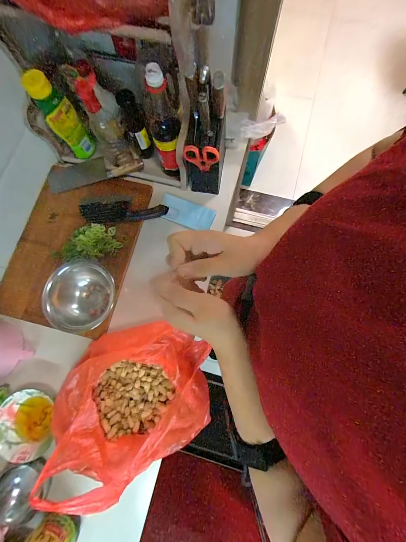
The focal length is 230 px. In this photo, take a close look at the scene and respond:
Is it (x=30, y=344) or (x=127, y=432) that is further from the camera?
(x=30, y=344)

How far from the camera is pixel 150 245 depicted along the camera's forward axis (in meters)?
0.658

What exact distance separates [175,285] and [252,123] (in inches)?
23.75

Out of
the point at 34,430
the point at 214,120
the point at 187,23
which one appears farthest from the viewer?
the point at 34,430

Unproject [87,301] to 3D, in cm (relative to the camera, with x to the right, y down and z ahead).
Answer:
(-30.5, 8.0, 60.5)

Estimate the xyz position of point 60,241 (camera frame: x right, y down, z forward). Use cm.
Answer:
(-41.0, -8.4, 66.2)

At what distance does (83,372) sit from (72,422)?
0.300 ft

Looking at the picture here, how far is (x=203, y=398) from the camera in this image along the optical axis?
1.649ft

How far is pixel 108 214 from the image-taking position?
65.4 cm

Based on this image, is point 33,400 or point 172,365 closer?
point 172,365

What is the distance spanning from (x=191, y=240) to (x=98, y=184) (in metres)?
0.556

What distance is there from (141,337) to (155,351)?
0.153 ft

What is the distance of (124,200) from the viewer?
663 mm

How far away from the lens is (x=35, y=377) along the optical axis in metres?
0.610

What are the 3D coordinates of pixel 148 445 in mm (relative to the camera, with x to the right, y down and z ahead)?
(-104, 329, 436)

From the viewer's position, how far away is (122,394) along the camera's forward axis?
531mm

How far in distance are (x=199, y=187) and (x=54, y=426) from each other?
2.170 ft

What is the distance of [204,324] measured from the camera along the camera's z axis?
0.257 m

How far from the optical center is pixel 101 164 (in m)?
0.692

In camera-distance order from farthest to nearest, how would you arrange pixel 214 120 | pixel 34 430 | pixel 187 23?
1. pixel 34 430
2. pixel 214 120
3. pixel 187 23

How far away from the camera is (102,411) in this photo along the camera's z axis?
0.528m

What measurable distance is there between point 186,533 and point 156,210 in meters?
0.950

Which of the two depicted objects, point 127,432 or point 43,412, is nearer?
point 127,432
